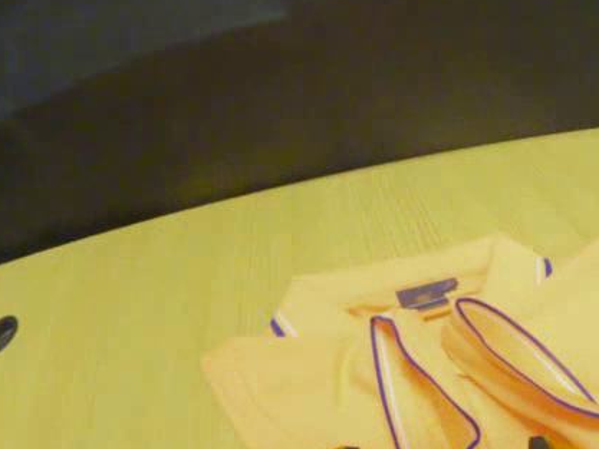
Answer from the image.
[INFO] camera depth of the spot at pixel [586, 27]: 0.350 m
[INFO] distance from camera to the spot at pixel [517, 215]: 0.337 m
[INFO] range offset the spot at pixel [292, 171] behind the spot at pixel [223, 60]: 0.074 m
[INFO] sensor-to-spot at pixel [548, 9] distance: 0.343 m
